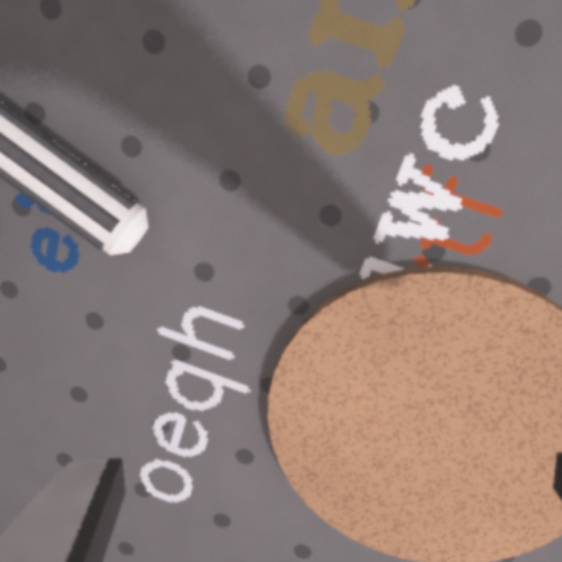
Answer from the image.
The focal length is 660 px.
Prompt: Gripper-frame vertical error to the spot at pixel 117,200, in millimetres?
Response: up by 37 mm

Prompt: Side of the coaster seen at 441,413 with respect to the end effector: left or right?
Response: right

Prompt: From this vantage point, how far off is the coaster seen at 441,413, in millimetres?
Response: 162 mm

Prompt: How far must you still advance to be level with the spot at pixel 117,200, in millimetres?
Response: 50 mm

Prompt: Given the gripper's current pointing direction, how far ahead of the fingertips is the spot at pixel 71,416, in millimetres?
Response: 70 mm

